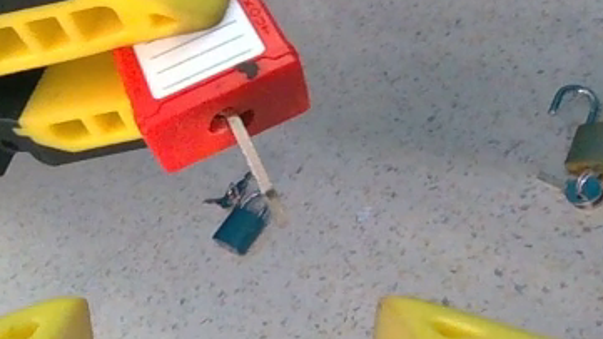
1. From the camera's view, which side of the small brass padlock seen at x=597, y=147 should I push, right or left, to slide it away from the key seen at x=246, y=141?
left
2. From the camera's view, the small brass padlock seen at x=597, y=147 is not on which side of the key seen at x=246, y=141: left or right?
left
3. To bring the camera into contact with one of the small brass padlock seen at x=597, y=147 or the key seen at x=246, y=141, which needs less travel?
the key
